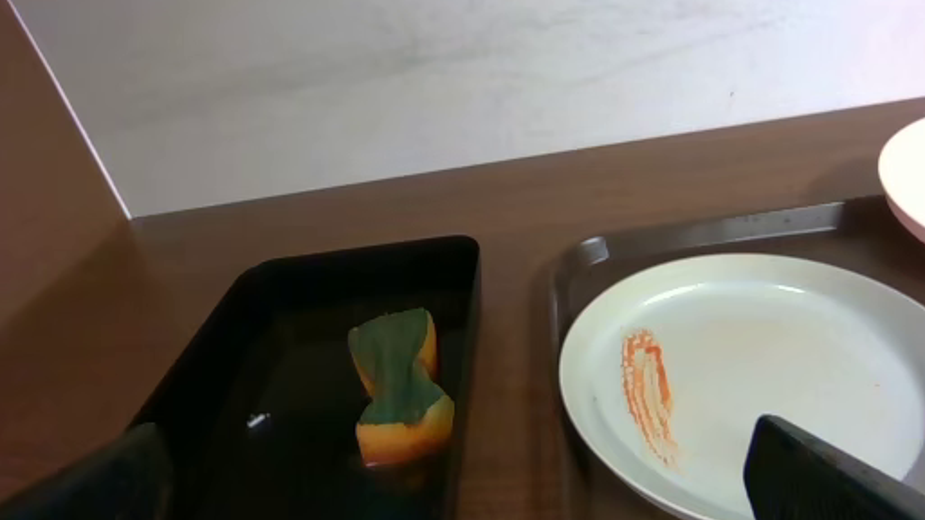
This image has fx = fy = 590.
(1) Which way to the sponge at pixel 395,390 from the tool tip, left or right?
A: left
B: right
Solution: A
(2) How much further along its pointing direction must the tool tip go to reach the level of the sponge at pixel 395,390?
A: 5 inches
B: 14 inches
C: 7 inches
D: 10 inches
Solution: C
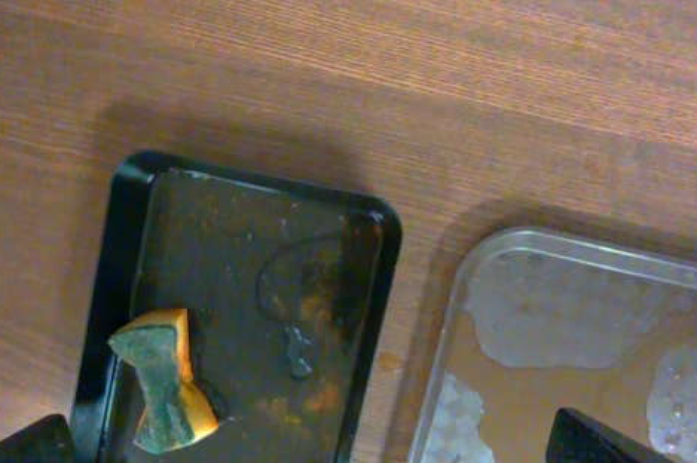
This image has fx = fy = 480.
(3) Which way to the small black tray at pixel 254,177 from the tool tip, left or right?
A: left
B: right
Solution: A
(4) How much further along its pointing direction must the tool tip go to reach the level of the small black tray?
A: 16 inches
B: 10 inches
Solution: B
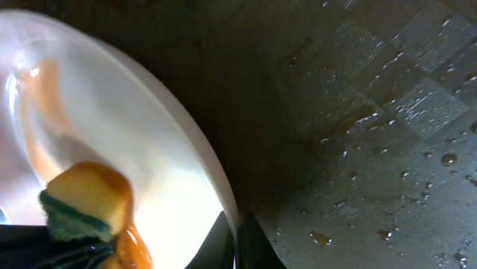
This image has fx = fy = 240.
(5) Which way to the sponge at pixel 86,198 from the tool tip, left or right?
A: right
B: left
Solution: B
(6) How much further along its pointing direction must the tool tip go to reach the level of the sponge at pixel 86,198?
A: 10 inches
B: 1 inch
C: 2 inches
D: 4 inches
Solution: B
